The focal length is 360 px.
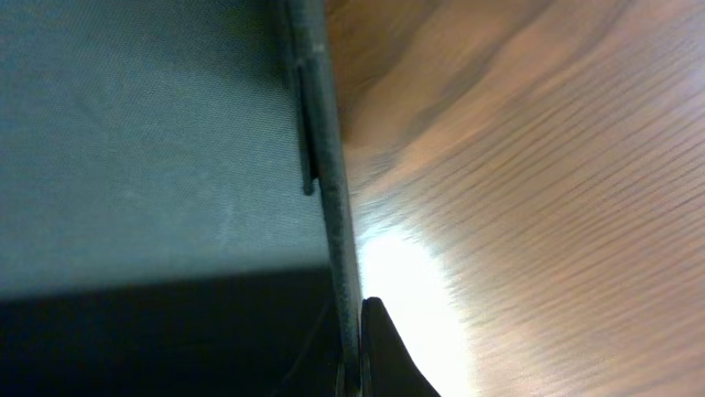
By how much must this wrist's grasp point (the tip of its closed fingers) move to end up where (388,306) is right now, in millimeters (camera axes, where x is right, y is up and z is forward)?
(17, -13, 61)

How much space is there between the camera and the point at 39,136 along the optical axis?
124mm

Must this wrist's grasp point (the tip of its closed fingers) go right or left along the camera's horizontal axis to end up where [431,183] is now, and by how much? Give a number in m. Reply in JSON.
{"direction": "right", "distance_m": 0.031}

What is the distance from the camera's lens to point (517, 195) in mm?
136

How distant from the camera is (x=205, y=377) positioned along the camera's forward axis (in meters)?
0.17

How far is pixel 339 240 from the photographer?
14.0cm

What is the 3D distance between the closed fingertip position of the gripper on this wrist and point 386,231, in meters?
0.05

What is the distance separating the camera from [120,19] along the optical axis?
0.11m

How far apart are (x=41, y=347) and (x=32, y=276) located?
3.9 centimetres

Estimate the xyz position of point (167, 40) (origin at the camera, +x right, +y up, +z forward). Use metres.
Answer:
(-0.057, 0.050, 0.112)

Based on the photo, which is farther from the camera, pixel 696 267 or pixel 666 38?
pixel 696 267

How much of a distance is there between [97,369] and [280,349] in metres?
0.09

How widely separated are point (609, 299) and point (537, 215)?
0.189ft

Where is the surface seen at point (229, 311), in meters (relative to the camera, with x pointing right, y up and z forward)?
(-0.051, -0.049, 0.153)

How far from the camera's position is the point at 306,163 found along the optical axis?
12.9 centimetres

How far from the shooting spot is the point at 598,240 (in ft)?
0.47

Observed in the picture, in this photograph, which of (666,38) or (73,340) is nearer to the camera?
(666,38)

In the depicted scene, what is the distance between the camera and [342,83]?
120 mm

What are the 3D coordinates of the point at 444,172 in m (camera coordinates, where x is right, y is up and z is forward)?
(0.035, 0.009, 0.132)

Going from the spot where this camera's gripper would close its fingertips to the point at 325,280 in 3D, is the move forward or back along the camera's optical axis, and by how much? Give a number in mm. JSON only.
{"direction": "forward", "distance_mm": 53}

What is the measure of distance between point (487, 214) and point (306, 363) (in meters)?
0.10

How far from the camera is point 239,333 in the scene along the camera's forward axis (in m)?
0.16

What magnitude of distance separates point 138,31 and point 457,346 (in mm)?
177

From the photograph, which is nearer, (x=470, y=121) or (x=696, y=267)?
(x=470, y=121)

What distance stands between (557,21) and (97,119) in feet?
0.51
